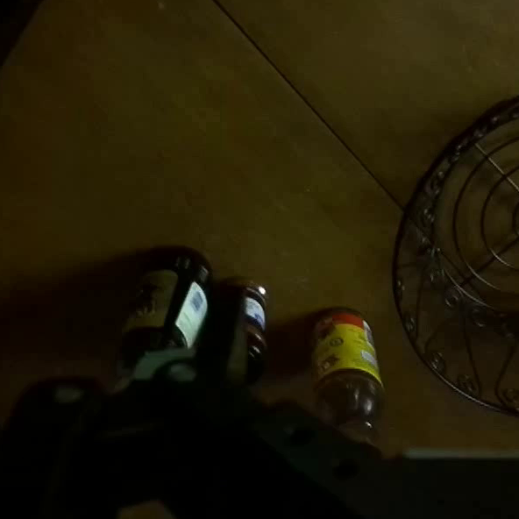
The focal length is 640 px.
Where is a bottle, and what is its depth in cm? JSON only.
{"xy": [346, 369], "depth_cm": 54.3}
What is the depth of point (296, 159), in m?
0.575
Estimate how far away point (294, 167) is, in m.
0.578
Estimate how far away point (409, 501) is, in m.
0.077
